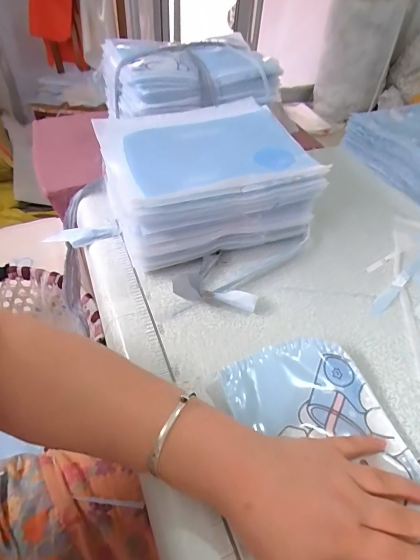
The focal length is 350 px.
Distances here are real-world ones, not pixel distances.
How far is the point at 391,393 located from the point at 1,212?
1.41m

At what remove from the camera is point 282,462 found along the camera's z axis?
244 mm

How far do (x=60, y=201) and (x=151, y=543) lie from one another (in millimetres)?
462

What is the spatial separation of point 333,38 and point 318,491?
2.70 m

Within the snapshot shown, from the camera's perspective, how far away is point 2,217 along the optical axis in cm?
131.5

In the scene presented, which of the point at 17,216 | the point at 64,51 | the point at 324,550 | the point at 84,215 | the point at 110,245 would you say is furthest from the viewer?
the point at 64,51

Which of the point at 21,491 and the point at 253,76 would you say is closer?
the point at 21,491

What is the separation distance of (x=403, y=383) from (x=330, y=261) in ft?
0.57

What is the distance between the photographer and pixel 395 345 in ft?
1.23

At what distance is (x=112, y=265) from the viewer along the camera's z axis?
43.8 cm

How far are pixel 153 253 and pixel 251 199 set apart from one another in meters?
0.13

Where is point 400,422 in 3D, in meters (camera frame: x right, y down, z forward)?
(0.174, 0.130, 0.317)

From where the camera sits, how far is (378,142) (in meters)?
1.87

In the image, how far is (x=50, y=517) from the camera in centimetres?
34.9

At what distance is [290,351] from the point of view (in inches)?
13.31

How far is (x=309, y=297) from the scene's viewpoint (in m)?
0.42

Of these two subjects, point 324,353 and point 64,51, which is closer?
point 324,353

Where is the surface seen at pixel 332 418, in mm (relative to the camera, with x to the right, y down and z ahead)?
(109, 123, 308)

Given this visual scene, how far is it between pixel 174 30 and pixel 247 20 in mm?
809

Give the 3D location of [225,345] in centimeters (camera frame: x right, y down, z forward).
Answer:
(1.6, 6.9, 36.7)

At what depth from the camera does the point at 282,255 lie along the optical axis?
45.8 centimetres

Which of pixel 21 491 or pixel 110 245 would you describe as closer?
pixel 21 491

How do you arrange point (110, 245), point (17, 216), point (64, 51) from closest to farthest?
point (110, 245) < point (17, 216) < point (64, 51)
